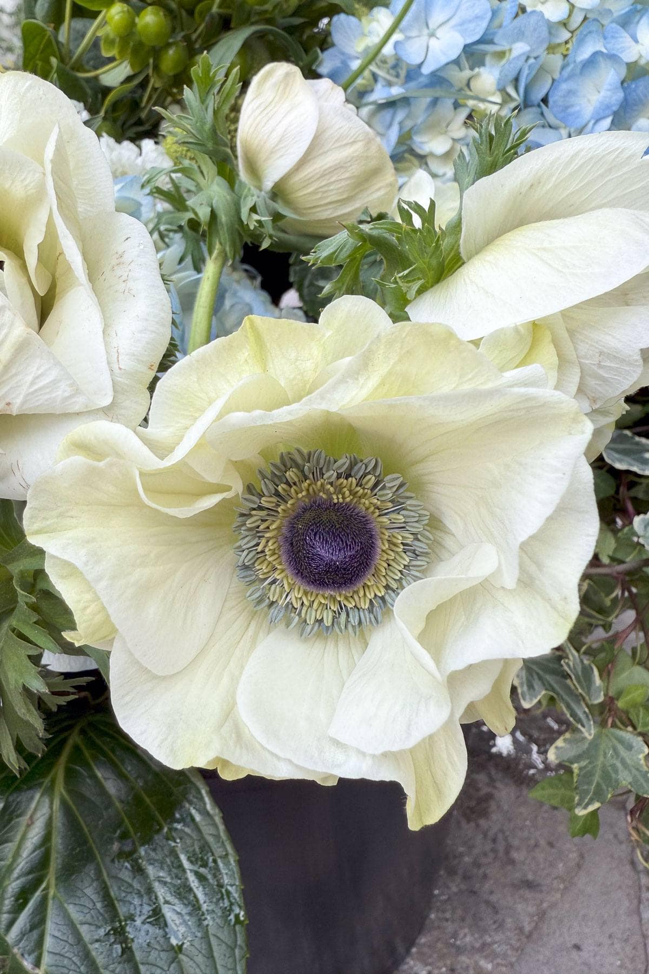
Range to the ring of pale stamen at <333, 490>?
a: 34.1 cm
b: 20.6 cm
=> b
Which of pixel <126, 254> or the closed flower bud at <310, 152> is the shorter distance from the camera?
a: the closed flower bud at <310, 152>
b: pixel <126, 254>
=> b
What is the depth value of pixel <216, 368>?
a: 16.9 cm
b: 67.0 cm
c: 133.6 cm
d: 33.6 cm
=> a
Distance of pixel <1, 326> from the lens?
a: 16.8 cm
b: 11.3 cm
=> a
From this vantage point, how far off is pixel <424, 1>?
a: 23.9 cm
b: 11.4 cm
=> a
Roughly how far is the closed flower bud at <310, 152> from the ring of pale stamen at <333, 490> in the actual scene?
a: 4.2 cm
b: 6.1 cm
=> b
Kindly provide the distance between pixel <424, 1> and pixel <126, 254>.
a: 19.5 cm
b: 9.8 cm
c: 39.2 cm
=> b
